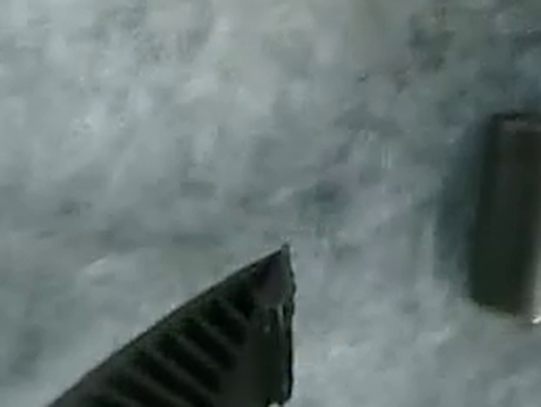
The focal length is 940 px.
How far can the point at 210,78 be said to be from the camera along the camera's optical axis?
0.18 metres

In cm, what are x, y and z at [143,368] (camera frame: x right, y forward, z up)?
(-1.4, 10.9, -1.8)

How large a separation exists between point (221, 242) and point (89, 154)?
0.03 m

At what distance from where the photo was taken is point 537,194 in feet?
0.53

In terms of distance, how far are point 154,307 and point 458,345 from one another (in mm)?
59

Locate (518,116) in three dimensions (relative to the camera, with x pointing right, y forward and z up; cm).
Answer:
(4.4, 16.6, 1.5)

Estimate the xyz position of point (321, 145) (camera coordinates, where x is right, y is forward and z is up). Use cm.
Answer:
(1.0, 17.9, 1.1)

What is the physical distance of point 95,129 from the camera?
0.18 meters

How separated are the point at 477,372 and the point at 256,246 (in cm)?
4.9

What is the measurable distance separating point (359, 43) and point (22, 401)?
0.10 meters

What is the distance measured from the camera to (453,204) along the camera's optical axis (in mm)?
177

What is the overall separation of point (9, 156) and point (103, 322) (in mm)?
37

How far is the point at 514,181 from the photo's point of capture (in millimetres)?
162

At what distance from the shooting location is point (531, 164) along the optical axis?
16.0cm

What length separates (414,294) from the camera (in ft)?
0.59

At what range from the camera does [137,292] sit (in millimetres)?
189

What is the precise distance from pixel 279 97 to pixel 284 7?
0.02 metres

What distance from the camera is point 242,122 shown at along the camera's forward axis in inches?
7.12
